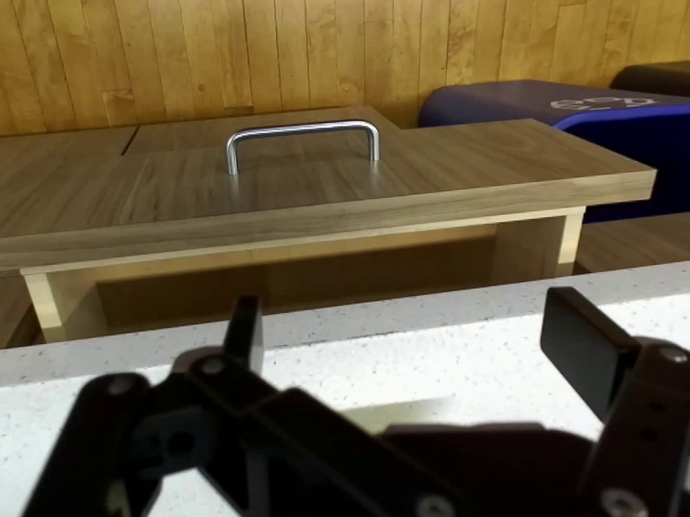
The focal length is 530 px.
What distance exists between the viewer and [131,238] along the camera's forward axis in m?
0.30

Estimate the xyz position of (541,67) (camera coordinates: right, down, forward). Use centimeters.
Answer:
(39.7, -39.0, 110.9)

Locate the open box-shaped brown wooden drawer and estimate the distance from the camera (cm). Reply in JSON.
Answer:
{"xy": [300, 223], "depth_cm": 31.7}

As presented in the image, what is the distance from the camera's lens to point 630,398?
0.10 m

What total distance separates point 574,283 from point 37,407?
1.093ft

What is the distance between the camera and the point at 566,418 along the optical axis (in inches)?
14.60

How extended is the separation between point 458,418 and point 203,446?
26.2 centimetres

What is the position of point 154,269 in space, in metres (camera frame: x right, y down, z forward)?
(-0.156, 0.009, 0.421)

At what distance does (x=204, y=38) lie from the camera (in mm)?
950

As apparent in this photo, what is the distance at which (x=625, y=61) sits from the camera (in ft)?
3.76

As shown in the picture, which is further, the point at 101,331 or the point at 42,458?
the point at 101,331

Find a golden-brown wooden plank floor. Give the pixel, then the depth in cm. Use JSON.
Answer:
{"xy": [335, 57], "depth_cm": 101.2}

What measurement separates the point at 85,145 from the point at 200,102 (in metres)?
0.27

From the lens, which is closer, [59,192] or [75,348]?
[75,348]

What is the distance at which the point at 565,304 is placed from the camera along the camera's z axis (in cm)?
15.3

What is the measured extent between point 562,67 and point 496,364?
3.198ft

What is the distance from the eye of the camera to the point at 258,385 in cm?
10.8

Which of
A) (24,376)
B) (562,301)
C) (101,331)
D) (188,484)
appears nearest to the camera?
(562,301)

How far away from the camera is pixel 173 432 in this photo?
0.366 feet
